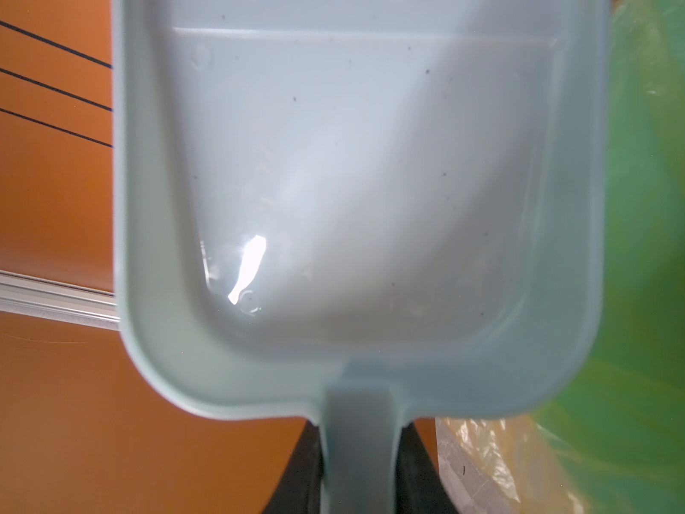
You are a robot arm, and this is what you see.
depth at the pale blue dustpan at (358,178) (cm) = 8.9
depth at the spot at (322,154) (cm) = 8.8
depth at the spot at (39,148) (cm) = 33.4
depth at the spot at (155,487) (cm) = 48.0
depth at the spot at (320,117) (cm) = 8.6
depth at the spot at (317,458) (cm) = 7.8
